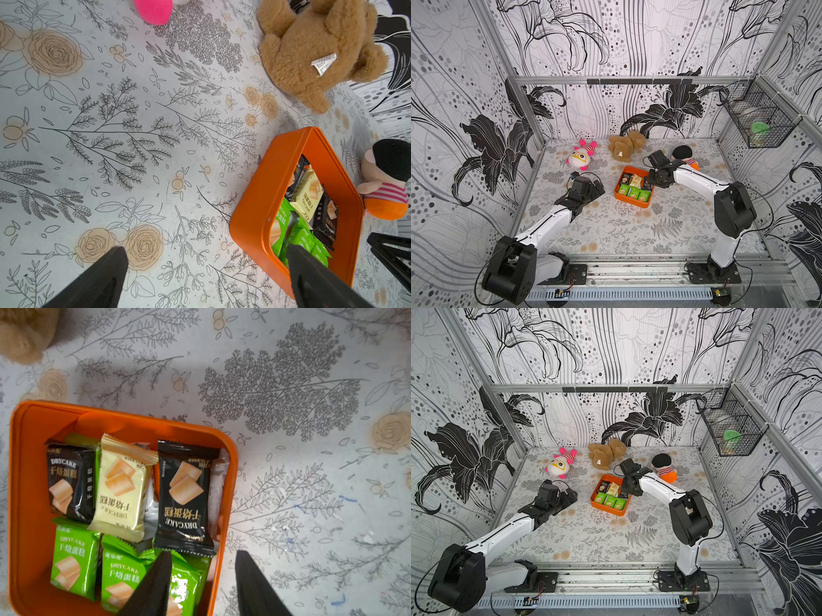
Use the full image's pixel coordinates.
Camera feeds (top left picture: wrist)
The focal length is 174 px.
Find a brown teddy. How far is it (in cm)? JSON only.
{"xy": [318, 53], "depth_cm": 23.7}
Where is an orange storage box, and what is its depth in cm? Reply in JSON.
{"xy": [254, 213], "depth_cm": 20.2}
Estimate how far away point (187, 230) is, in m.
0.194
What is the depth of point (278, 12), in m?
0.281
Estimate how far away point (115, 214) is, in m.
0.161
